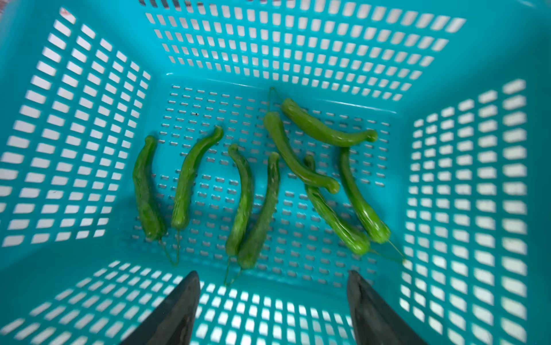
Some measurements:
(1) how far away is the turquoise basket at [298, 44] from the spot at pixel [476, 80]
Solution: 14.3 centimeters
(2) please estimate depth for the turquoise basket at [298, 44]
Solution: 17.1 centimeters
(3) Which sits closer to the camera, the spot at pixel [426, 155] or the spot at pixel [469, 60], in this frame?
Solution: the spot at pixel [469, 60]
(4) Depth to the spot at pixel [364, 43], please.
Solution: 15.8 centimeters
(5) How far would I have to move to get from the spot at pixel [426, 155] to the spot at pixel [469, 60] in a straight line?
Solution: 7.4 centimeters
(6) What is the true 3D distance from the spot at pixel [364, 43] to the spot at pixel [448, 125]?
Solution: 9.8 centimeters
